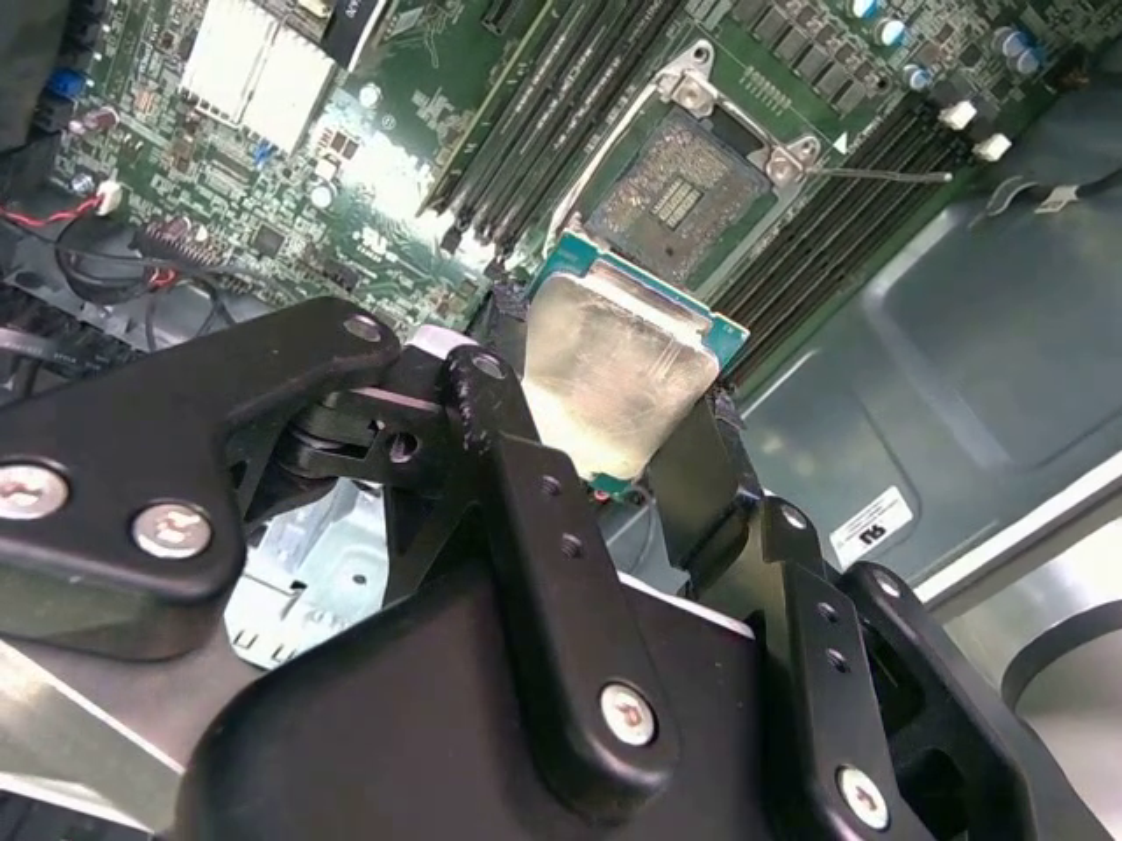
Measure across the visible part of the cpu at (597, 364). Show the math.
Actual size ≈ 4.0 cm
Edge pixels: (527, 322), (685, 416)
Size in pixels = sqrt((685 - 527)^2 + (416 - 322)^2) = 184 px
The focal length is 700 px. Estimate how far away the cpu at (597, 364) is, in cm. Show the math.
Depth = focal length * actual size / size in pixels = 700 * 4.0 / 184 = 15.2 cm
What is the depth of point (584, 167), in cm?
27.5
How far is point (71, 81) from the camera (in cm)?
25.6
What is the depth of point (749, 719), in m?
0.08
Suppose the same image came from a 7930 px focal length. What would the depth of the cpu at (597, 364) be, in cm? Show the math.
Depth = focal length * actual size / size in pixels = 7930 * 4.0 / 184 = 172.4 cm
